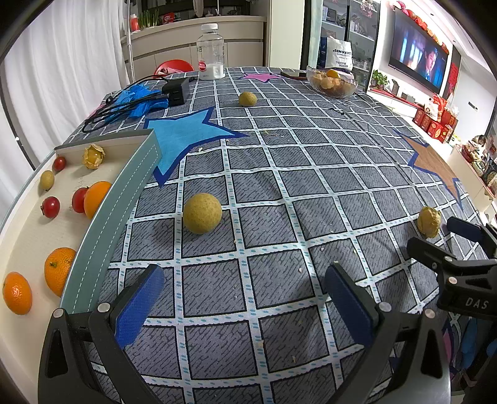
If a strip of tape covers one side edge of the picture far enough to hide the round yellow-green fruit at (202,213) but not the papery husked fruit at (93,156), which edge is it on: right or left?
right
With the camera turned upside down around its lens axis, which side of the papery husked fruit at (93,156) would the plastic bottle at (211,52) be on, left or right?
left
If the camera swivels sideways, in which direction, left or right, does the tray at (124,183) get centred before it is lost?
left
